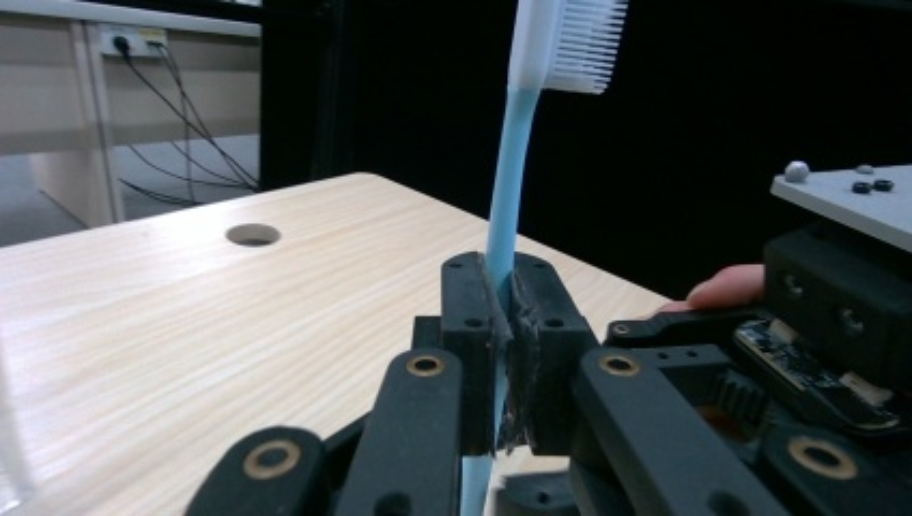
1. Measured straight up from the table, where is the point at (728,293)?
~148 mm
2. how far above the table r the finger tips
~166 mm
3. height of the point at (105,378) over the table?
~0 mm
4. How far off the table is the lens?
~223 mm
